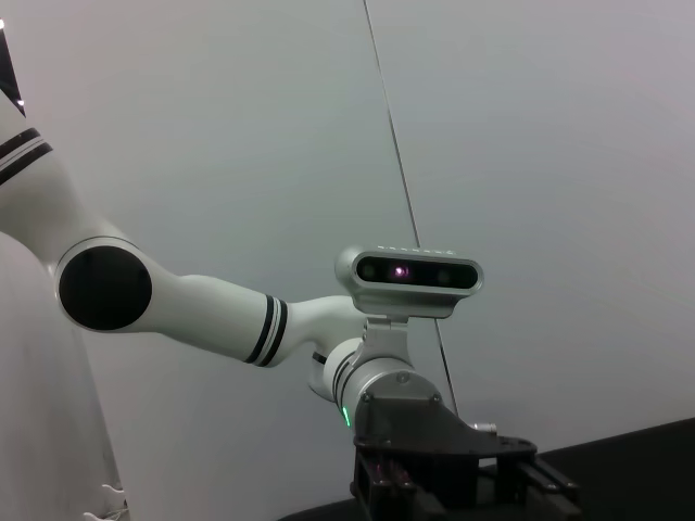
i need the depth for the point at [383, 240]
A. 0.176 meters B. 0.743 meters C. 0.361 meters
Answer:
B. 0.743 meters
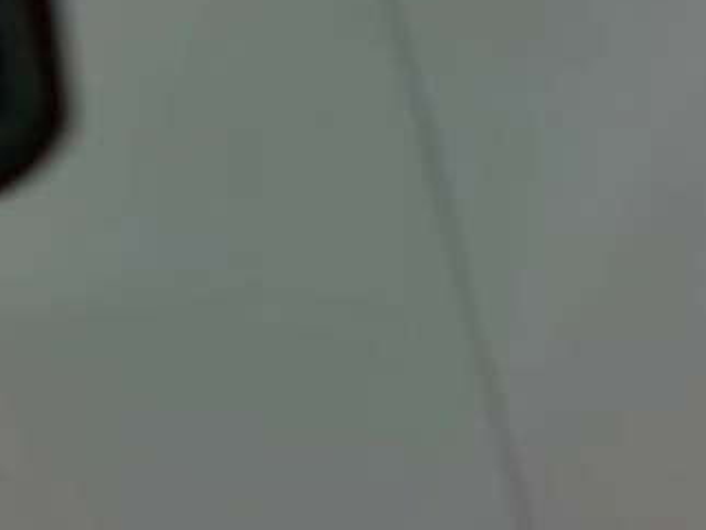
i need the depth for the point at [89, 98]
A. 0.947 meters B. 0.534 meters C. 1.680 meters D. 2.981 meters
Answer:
A. 0.947 meters
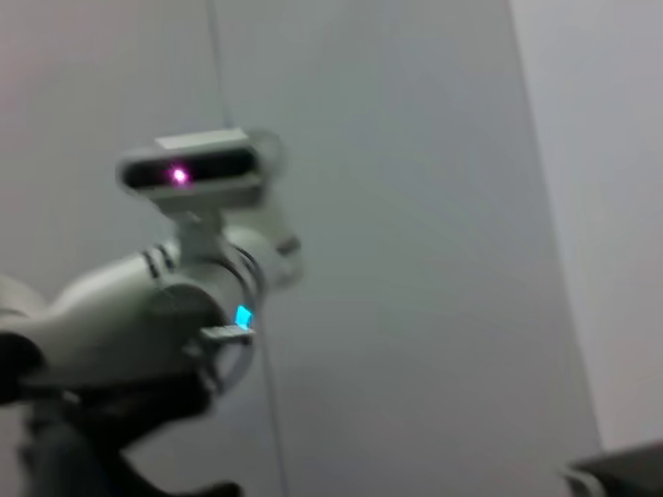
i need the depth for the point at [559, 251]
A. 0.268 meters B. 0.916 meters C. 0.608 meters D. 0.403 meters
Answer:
B. 0.916 meters
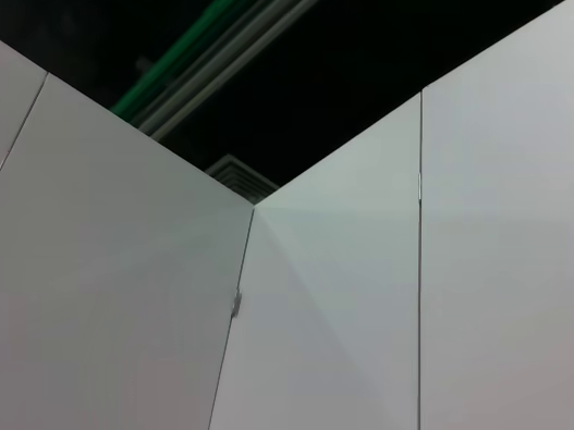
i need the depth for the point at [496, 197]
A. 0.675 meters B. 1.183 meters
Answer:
A. 0.675 meters
